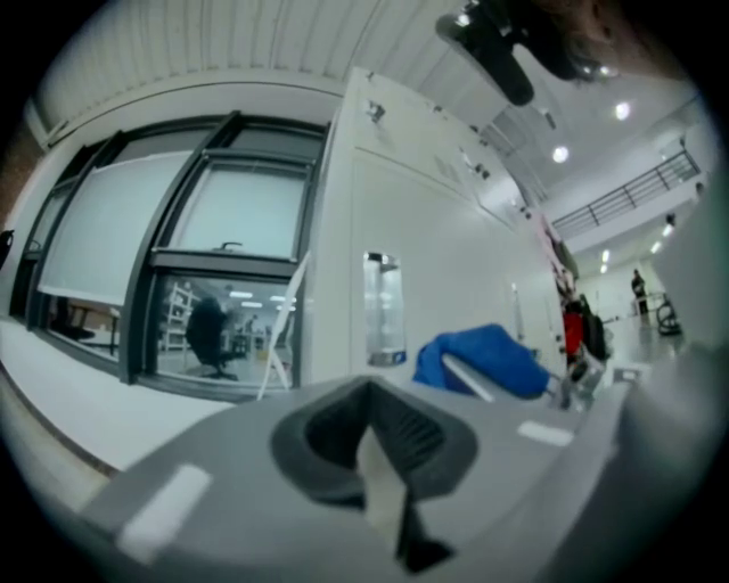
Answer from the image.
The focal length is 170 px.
<question>how far apart pixel (254, 193) and the cloth at (491, 359)
Use a full sentence.</question>
<answer>The distance of pixel (254, 193) from the cloth at (491, 359) is about 1.306 m.</answer>
<question>Please report the distance between the lens and the cloth at (491, 359). Use a full sentence.</question>
<answer>The z-distance from the camera to the cloth at (491, 359) is 0.111 m.</answer>
<question>please estimate depth for pixel (337, 328)
Use a full sentence.</question>
<answer>In this image, the depth of pixel (337, 328) is roughly 0.138 m.</answer>
<question>How far does the camera sit from pixel (254, 193)? Use a full sentence.</question>
<answer>As far as I can tell, pixel (254, 193) is 0.888 m from the camera.</answer>
